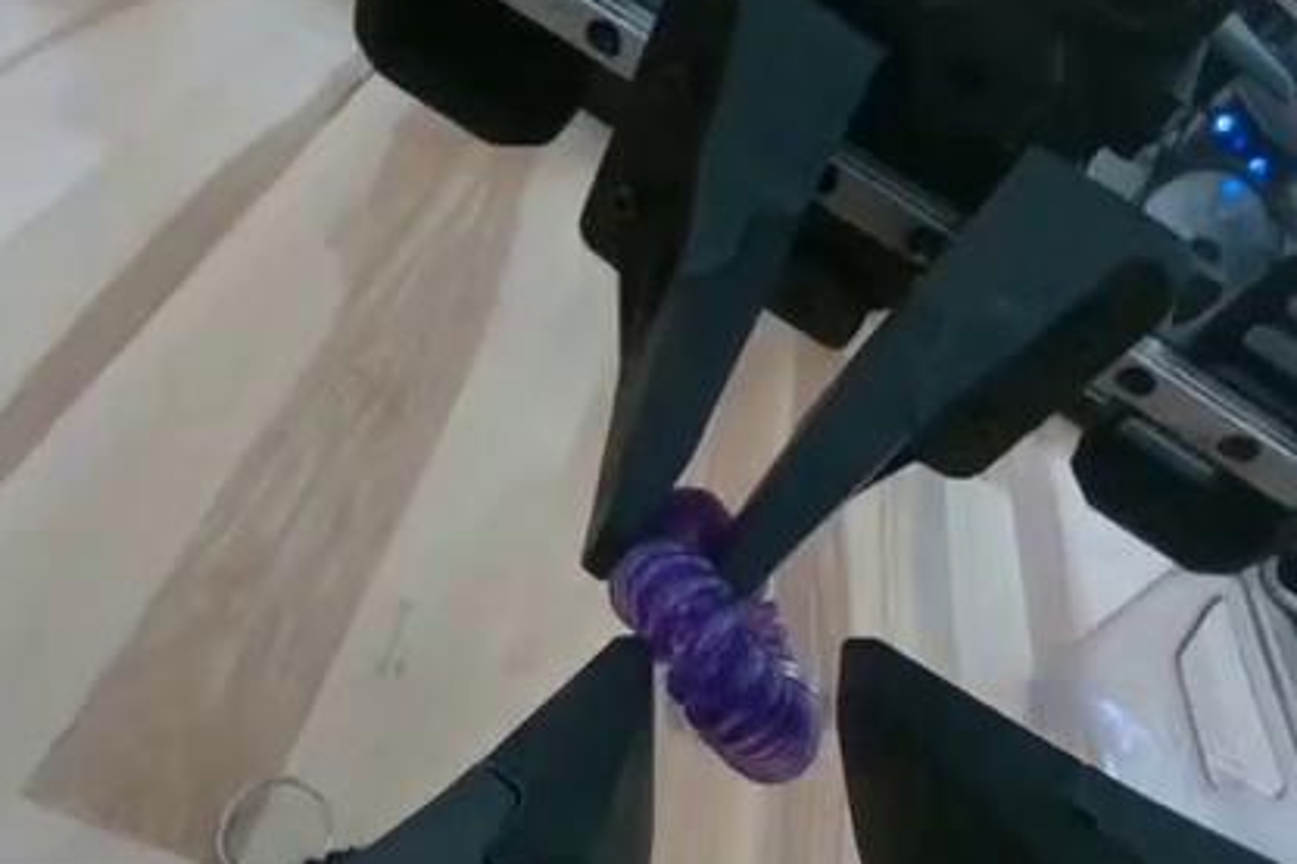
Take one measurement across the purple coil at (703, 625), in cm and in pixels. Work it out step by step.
Actual size ~ 3.0 cm
Endpoints: (655, 530), (782, 780)
Size in the image = sqrt((782 - 655)**2 + (780 - 530)**2) = 280 px
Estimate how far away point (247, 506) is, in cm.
27.3
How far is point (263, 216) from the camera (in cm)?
33.9
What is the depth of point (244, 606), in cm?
25.5
